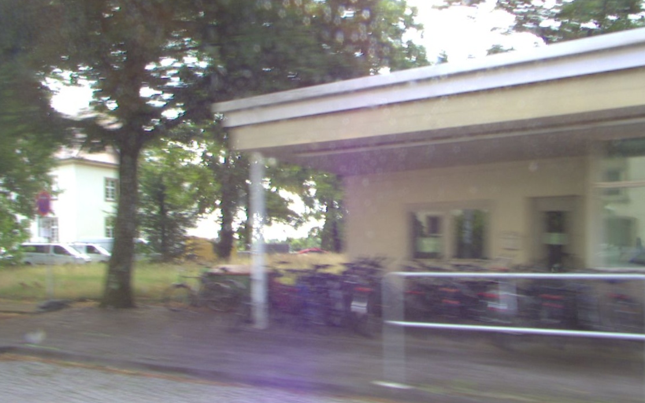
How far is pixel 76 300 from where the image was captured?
606 inches

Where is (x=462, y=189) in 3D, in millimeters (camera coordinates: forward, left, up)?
(12037, -2960, 230)

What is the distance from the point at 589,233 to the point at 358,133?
202 inches

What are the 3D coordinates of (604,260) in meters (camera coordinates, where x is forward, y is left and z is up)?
(8.85, -4.42, -0.89)

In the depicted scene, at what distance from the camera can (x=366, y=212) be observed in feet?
43.0

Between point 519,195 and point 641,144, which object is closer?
point 641,144

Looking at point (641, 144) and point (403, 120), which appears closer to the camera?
point (403, 120)

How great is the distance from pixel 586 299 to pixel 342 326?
3.91 metres

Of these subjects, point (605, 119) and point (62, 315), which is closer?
point (605, 119)

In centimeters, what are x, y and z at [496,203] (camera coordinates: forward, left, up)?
(1166, -356, -5)

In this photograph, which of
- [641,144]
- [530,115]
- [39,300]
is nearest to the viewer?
[530,115]

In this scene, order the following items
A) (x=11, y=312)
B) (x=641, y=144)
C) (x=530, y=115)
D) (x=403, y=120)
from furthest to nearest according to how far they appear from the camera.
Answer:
(x=11, y=312) → (x=641, y=144) → (x=403, y=120) → (x=530, y=115)

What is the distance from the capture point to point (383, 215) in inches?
508

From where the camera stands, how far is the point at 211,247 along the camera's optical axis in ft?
166

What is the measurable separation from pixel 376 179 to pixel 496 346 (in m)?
5.97

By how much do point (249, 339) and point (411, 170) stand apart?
18.7ft

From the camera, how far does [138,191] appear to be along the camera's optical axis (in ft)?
44.9

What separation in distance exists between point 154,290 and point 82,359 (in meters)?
7.53

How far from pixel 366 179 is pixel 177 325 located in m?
5.40

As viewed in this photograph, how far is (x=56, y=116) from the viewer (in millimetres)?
12469

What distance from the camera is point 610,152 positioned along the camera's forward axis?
34.9ft

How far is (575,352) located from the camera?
7.16 meters

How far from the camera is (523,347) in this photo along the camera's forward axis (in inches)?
296
